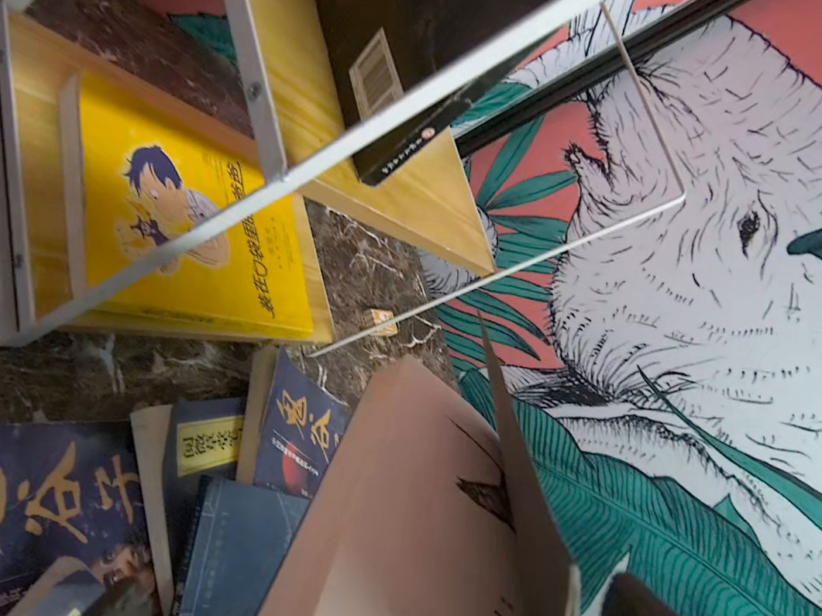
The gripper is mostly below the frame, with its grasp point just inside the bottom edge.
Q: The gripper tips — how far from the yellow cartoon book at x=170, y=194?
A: 13.3 inches
